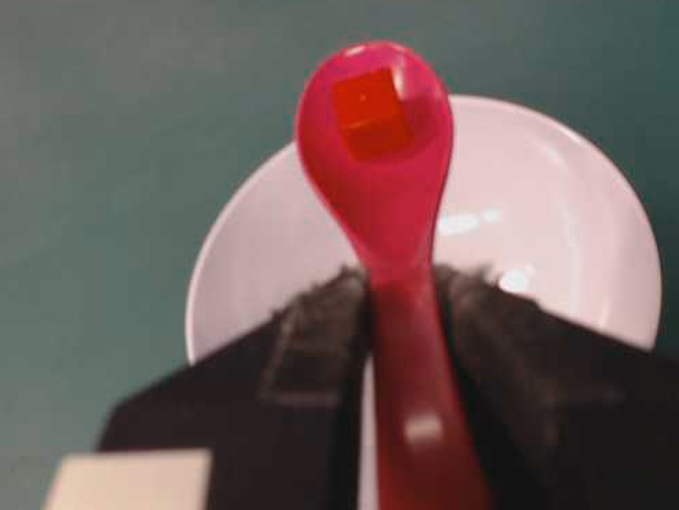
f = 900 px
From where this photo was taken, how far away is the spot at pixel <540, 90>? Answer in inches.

16in

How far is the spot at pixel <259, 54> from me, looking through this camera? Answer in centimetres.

46cm

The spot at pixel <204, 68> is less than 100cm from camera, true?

yes

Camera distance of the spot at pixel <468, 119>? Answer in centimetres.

33cm

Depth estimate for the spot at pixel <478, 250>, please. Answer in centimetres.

34cm

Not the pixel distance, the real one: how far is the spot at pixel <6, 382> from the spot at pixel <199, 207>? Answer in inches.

5in

